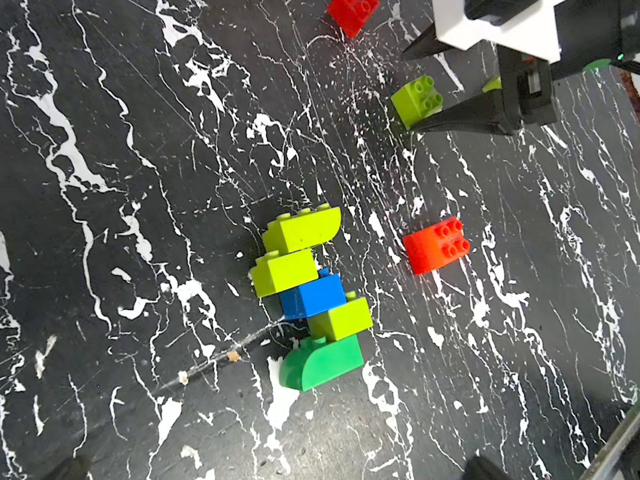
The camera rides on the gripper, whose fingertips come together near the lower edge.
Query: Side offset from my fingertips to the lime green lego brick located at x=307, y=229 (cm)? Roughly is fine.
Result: About 2 cm to the right, I think.
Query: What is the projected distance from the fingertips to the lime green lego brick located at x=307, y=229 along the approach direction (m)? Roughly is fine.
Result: It's 0.16 m.
